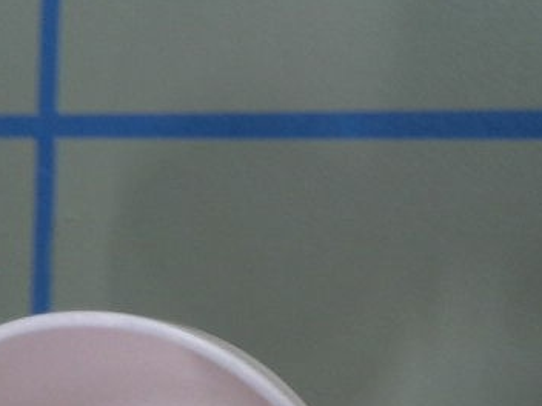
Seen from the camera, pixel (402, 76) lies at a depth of 25.6 centimeters.
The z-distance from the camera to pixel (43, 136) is 30.8 centimeters.
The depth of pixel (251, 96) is 27.7 centimeters.
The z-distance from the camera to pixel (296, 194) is 26.9 centimeters.
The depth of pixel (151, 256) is 29.0 centimeters.
